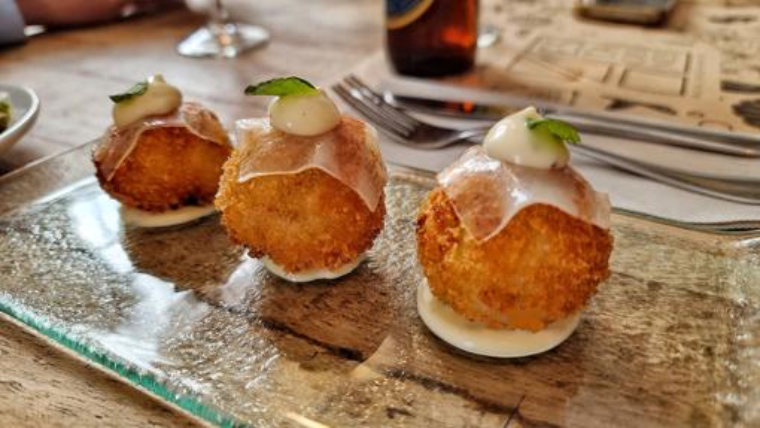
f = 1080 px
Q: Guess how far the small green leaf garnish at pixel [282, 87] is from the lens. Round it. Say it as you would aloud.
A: twenty-eight centimetres
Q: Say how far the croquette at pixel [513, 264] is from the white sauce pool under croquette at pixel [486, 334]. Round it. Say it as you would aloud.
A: two centimetres
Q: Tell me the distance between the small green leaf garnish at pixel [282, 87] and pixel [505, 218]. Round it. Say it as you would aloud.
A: seven centimetres
